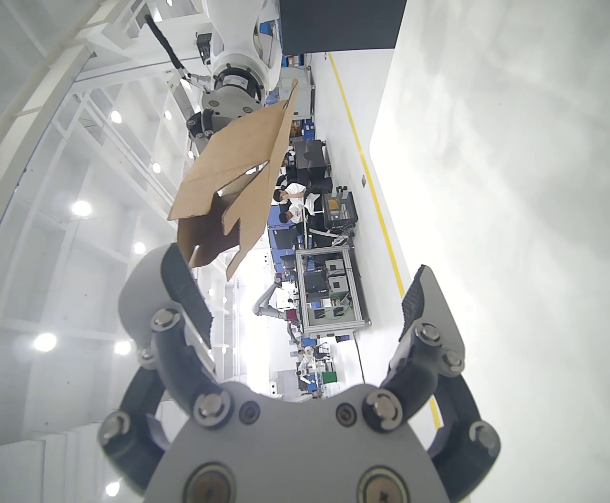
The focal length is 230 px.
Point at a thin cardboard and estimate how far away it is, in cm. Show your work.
Location: (215, 222)
Endpoints: (199, 266), (261, 108)
Size in the image = sqrt((261 - 199)^2 + (266 - 108)^2) = 170 px
True size: about 16.0 cm
Depth = focal length * true size / size in the image = 230 * 16.0 / 170 = 21.6 cm
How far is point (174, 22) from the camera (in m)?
4.711
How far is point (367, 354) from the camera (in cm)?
328.3
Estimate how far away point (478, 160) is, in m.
0.303
